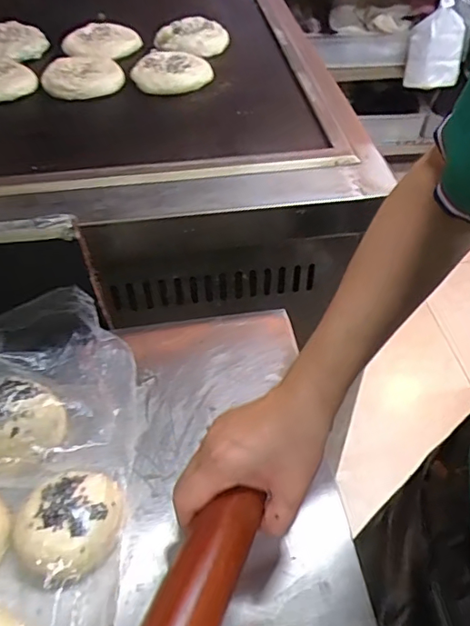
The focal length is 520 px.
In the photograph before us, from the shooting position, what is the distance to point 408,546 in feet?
1.54

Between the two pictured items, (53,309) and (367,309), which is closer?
(367,309)

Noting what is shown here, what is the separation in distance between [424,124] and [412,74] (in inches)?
14.41

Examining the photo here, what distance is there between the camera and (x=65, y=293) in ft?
1.77

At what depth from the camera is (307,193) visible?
2.048 feet

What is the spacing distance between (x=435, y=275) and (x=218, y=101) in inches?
21.35

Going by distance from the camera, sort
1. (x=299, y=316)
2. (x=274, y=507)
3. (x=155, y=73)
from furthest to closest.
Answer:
(x=155, y=73) → (x=299, y=316) → (x=274, y=507)

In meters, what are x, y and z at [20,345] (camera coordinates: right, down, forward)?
(-0.236, 0.036, 0.580)

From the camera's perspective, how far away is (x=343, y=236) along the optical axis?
656 mm

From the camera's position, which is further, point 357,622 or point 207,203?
point 207,203

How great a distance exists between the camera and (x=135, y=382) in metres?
0.54

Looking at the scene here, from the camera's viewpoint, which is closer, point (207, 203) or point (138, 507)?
point (138, 507)

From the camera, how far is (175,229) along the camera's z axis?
0.62m

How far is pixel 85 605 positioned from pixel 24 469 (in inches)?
4.91

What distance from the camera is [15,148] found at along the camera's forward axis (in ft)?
2.78

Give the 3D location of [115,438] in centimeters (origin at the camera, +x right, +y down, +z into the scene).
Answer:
(-11.1, 11.8, 48.7)

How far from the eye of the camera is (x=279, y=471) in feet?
1.16

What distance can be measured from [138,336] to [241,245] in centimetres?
17.7

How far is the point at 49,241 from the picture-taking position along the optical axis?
48.5cm

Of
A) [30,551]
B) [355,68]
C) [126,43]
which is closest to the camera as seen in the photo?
[30,551]

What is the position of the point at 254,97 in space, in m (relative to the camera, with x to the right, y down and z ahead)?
(0.031, -0.348, 0.849)

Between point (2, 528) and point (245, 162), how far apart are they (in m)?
0.49

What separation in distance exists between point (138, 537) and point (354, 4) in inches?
80.15
